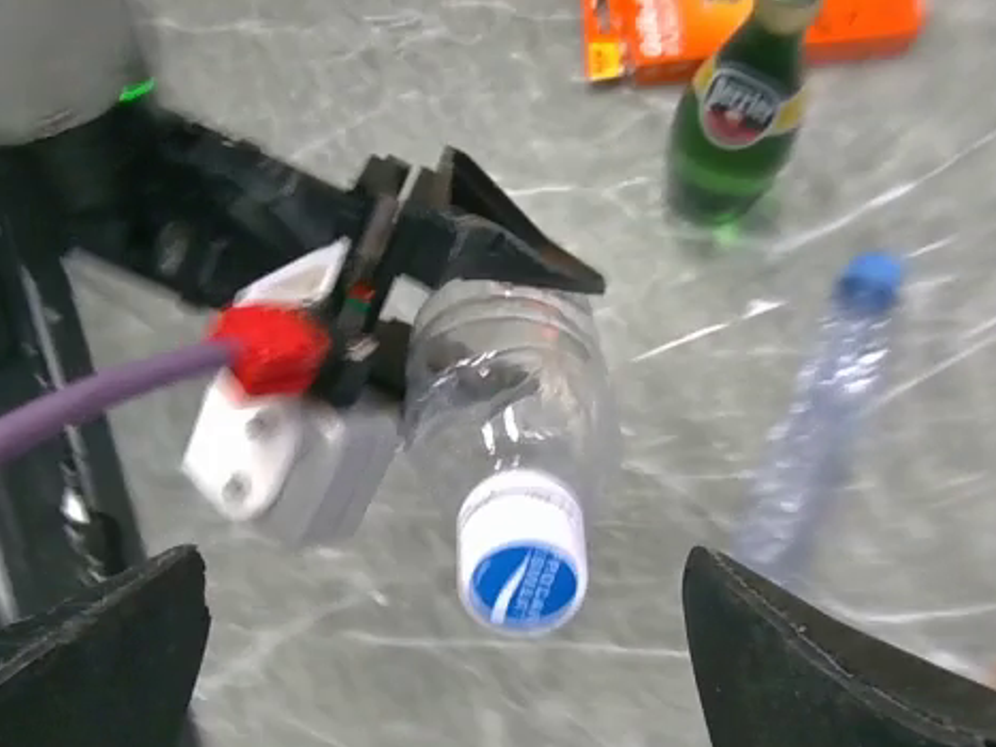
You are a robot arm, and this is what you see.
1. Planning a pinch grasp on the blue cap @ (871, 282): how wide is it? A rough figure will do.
3 centimeters
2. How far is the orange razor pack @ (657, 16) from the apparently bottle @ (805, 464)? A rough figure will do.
30 centimeters
